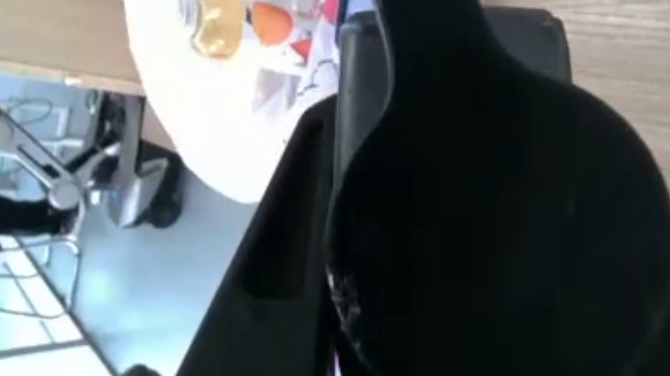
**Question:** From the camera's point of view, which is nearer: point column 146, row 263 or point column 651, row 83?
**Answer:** Point column 651, row 83.

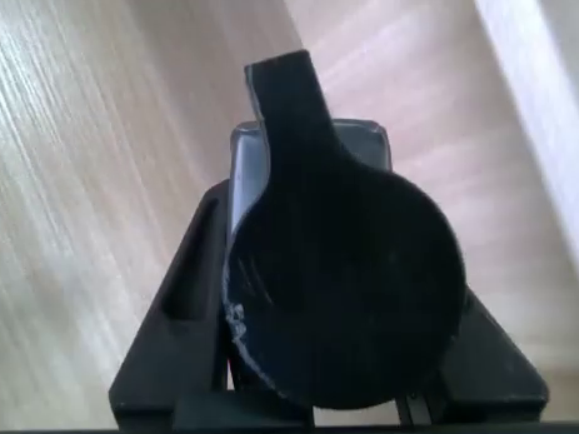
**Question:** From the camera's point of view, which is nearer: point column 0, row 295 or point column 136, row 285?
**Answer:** Point column 0, row 295.

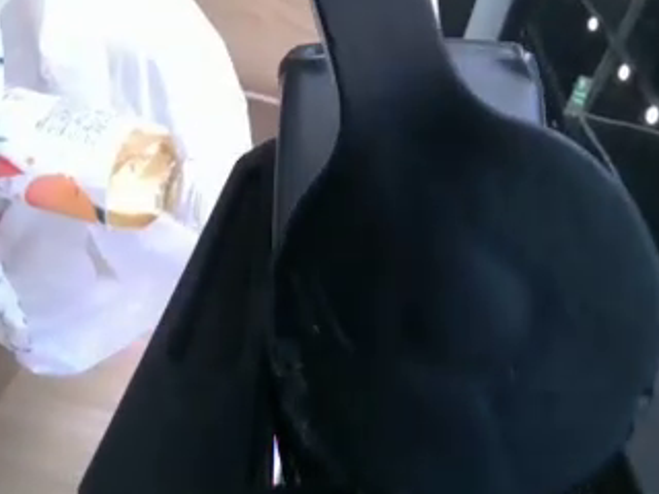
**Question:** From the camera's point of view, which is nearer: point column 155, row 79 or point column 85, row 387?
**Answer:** Point column 155, row 79.

